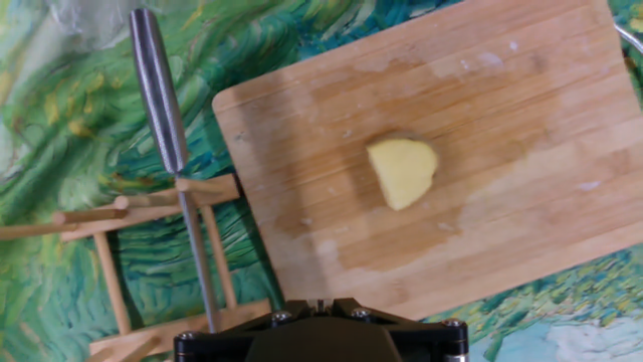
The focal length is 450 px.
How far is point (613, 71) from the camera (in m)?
0.373
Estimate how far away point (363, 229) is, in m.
0.380
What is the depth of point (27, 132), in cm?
39.4
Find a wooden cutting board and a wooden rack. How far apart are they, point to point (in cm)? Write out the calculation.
Wooden cutting board: pixel (494, 75), depth ≈ 37.7 cm
Wooden rack: pixel (133, 345), depth ≈ 38.8 cm
Offset in the image plane ≈ 37.9 cm
Depth offset = 38.8 - 37.7 = 1.1 cm
Straight-line distance = √(offset in the image plane² + depth offset²) = √(37.9² + 1.1²) = 37.9 cm
